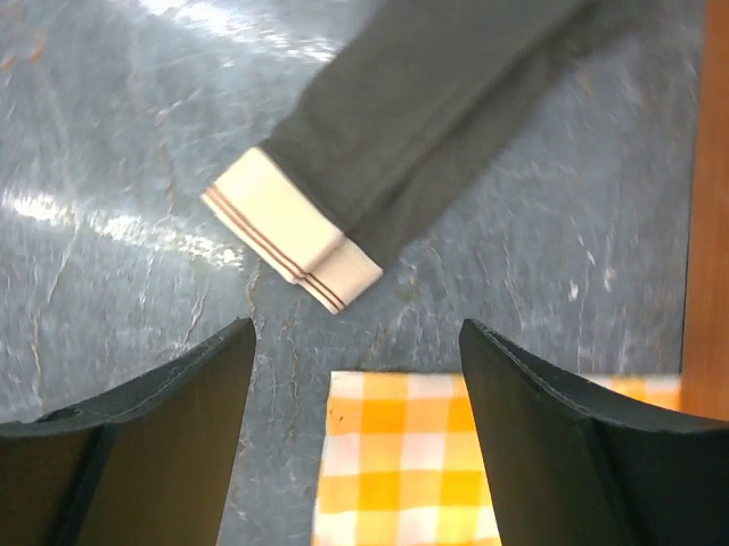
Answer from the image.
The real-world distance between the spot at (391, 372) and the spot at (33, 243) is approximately 201 millimetres.
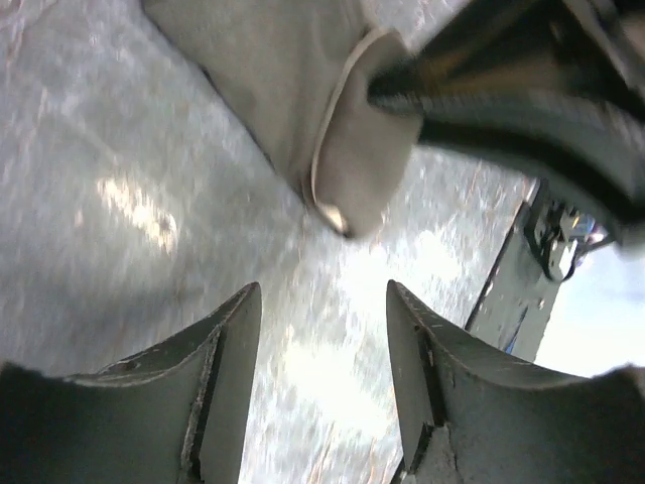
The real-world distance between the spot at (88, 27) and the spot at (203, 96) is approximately 40 millimetres.
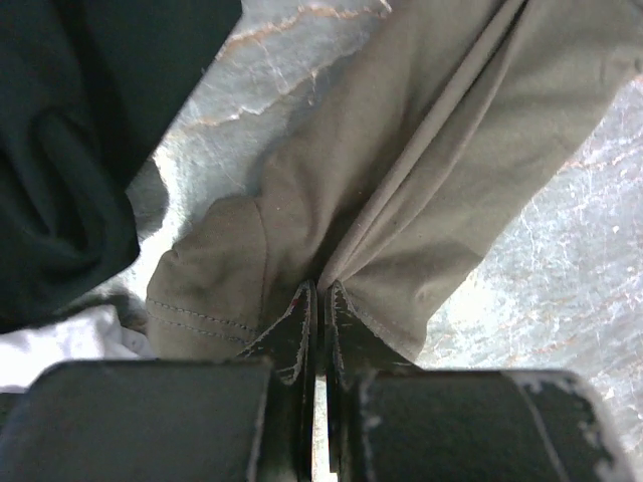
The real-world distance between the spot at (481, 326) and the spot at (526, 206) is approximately 59 millimetres.
